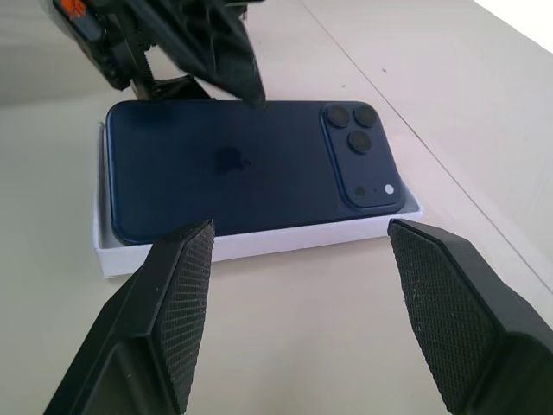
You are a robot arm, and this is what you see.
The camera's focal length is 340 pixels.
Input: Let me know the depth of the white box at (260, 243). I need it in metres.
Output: ~0.169 m
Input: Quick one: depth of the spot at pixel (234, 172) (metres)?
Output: ~0.168 m
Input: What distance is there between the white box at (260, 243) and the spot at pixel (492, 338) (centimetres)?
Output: ~11.9 cm
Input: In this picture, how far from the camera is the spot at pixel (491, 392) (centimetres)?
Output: ~6.0 cm
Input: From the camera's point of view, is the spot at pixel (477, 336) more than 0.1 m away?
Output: no
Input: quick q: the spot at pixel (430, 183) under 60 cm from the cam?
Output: yes
